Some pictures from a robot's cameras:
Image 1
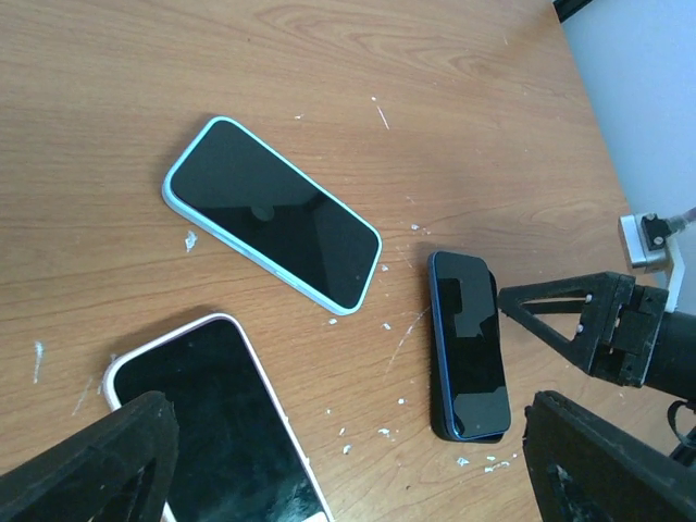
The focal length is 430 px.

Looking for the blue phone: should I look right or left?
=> right
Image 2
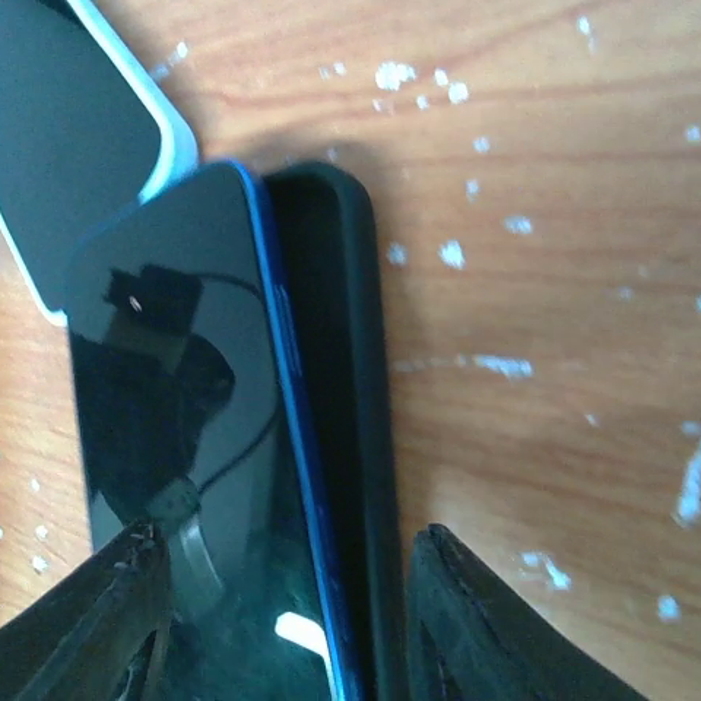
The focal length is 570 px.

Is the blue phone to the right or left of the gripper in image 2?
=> left
